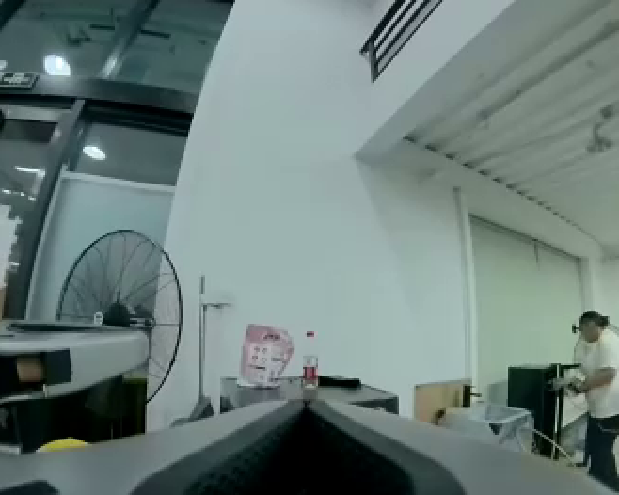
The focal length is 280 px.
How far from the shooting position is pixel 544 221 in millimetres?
3112

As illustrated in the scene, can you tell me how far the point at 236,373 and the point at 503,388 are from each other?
2742 mm

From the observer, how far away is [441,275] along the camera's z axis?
2.195m

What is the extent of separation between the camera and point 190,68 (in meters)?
2.253

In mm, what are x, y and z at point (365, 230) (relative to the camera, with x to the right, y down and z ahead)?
(402, -123, 1993)

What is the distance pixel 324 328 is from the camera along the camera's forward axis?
1680 millimetres

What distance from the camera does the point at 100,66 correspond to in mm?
1823

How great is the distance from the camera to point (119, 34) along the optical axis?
2009 mm

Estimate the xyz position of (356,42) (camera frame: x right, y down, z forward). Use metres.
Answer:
(0.479, -2.152, 2.607)

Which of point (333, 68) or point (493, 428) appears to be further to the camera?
point (333, 68)

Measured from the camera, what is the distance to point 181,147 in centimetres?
207.3

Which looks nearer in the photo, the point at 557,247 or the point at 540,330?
the point at 540,330

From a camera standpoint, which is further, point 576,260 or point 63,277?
point 576,260

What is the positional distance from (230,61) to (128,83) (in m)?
0.813

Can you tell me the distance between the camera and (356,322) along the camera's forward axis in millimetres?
1773

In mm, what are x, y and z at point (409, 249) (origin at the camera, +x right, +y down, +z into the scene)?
(771, 10, 2117)

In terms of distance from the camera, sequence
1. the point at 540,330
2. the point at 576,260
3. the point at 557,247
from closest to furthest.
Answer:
the point at 540,330 < the point at 557,247 < the point at 576,260

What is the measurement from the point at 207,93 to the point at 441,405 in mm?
2828

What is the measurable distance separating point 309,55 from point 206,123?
123.4 centimetres

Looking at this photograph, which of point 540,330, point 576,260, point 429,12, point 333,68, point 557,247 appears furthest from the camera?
point 576,260

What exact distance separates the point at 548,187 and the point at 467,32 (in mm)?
2474

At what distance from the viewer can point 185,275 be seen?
57.33 inches

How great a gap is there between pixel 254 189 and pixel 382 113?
3.235 ft
